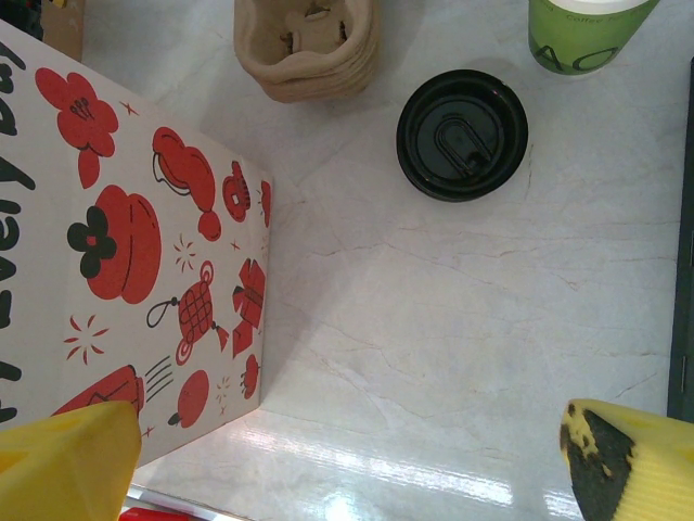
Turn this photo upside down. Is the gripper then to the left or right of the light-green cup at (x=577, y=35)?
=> right
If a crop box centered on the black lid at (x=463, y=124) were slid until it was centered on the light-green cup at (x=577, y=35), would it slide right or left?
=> right
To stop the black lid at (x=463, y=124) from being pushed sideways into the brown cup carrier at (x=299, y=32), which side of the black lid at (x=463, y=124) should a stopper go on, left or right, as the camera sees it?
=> left
